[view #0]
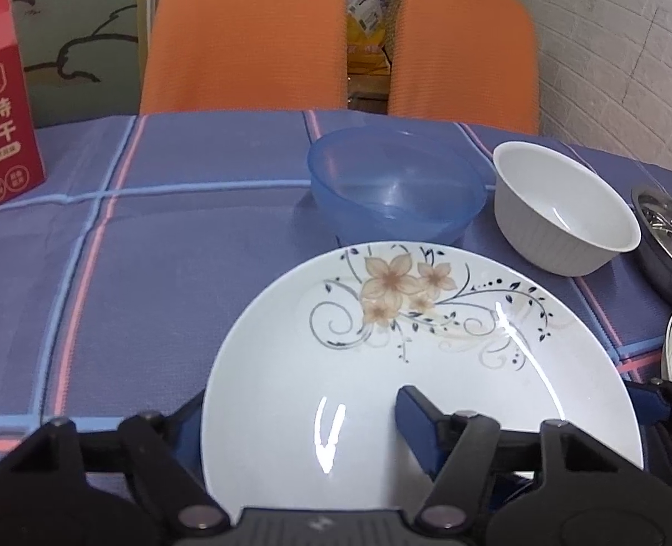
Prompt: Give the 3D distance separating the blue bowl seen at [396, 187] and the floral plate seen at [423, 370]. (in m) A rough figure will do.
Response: My estimate is 0.14 m.

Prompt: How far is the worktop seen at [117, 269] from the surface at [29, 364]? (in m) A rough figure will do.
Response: They're about 0.07 m apart.

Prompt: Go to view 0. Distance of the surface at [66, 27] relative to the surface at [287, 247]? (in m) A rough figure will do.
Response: approx 1.29 m

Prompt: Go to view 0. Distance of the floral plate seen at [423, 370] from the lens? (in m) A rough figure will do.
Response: Close to 0.17 m.

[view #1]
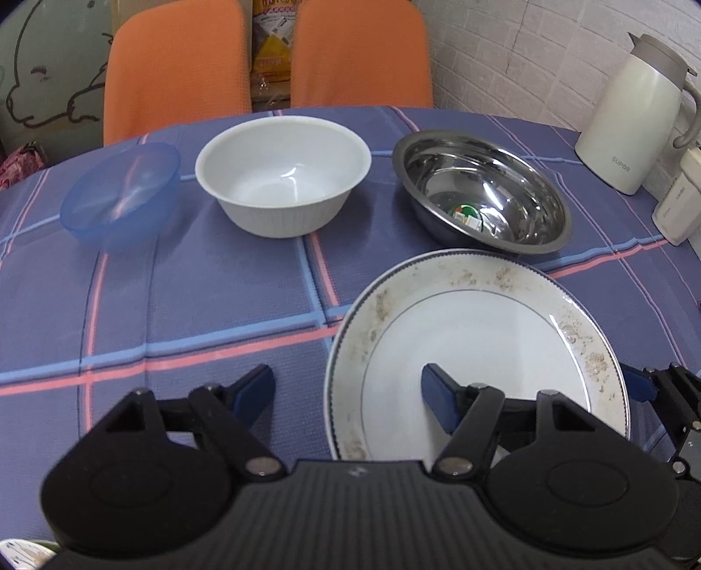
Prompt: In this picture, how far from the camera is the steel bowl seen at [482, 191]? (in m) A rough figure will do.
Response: Estimated at 0.25 m.

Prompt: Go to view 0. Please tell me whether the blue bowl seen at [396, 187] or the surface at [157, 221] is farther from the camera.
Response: That would be the blue bowl seen at [396, 187].

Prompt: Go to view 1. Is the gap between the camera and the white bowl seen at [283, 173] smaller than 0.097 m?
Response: No

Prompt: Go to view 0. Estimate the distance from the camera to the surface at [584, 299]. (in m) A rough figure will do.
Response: 0.24 m, roughly.

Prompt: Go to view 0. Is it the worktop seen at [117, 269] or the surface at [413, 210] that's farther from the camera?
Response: My answer is the surface at [413, 210].

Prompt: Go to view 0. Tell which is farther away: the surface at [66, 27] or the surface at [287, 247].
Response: The surface at [66, 27].

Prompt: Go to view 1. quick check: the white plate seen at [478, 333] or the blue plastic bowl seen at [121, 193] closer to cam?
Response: The white plate is closest.

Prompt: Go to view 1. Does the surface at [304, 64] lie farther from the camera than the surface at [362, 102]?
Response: No

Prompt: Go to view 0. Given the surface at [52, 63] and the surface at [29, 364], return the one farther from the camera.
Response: The more distant is the surface at [52, 63].

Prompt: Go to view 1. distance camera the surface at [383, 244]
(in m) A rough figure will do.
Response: 0.22 m.

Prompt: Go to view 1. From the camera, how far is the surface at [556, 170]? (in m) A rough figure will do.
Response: It's 0.34 m away.

